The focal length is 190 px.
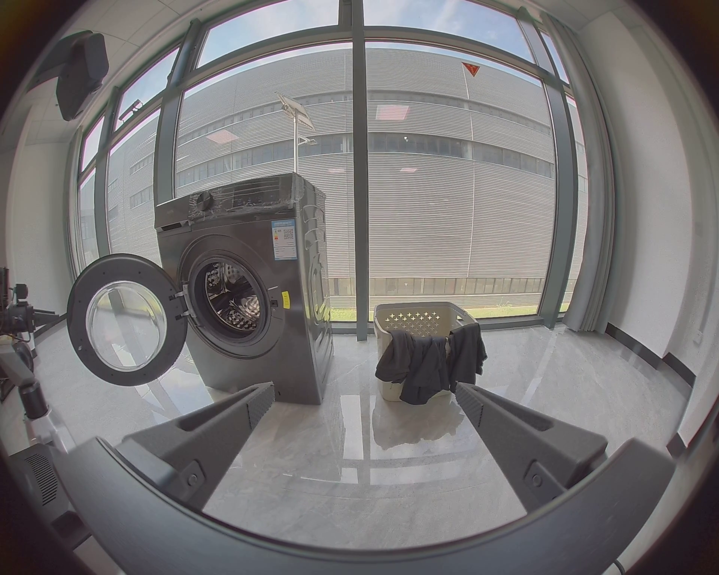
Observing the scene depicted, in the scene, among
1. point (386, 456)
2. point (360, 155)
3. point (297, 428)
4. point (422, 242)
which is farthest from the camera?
point (422, 242)

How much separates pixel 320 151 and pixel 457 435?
147.6cm

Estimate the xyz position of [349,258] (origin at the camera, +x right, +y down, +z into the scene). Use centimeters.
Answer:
(-6.5, -17.3, 113.5)

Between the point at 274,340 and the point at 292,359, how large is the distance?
0.088 meters

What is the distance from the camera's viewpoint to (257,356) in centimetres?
62.3

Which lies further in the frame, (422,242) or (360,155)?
(422,242)

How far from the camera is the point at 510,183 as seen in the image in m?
0.959

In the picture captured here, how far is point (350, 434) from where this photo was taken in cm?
58.7

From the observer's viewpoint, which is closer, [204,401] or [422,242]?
[204,401]

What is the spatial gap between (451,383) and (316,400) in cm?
50.7

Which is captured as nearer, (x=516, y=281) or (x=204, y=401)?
(x=204, y=401)

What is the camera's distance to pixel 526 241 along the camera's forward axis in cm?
107.1

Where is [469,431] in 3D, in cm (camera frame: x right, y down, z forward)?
(39.3, 51.9, 54.7)

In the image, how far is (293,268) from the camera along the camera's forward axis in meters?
0.519

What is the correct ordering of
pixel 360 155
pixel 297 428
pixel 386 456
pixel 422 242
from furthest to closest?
1. pixel 422 242
2. pixel 360 155
3. pixel 297 428
4. pixel 386 456

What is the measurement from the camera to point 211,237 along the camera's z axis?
49.5 cm

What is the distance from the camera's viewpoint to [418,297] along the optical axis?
1.212m

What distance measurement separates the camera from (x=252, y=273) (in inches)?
21.01

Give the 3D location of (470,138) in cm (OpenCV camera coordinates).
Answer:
(64.8, -88.2, 88.0)

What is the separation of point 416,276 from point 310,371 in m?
0.824

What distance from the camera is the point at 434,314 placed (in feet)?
2.791

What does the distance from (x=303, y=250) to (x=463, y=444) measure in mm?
818

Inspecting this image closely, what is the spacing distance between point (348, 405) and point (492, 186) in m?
1.416
